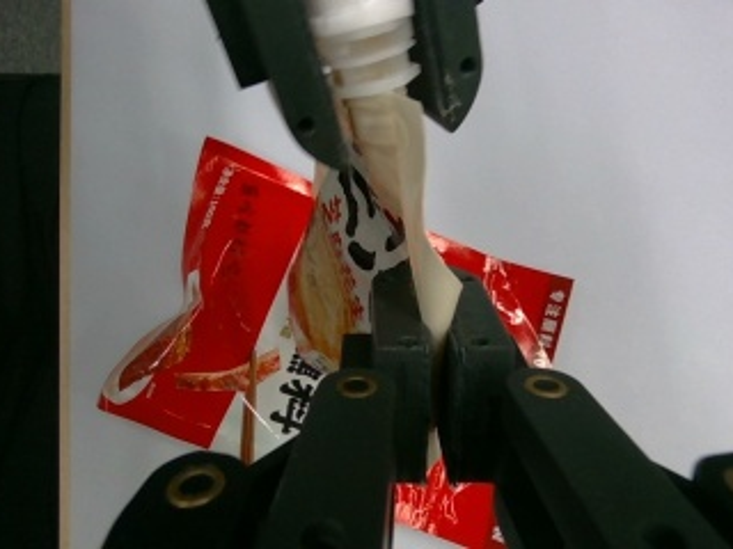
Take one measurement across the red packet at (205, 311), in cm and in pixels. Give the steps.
Actual size: about 14.7 cm
Opposite edges: (157, 429), (267, 163)
Size in pixels = sqrt((267 - 157)^2 + (429 - 163)^2) = 288 px
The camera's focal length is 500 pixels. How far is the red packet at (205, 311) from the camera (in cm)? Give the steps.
Distance = focal length * actual size / size in pixels = 500 * 14.7 / 288 = 25.5 cm
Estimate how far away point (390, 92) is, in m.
0.086
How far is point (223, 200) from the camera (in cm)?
26.0
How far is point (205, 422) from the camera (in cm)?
23.8
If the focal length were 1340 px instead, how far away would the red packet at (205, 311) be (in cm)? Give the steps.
Distance = focal length * actual size / size in pixels = 1340 * 14.7 / 288 = 68.4 cm
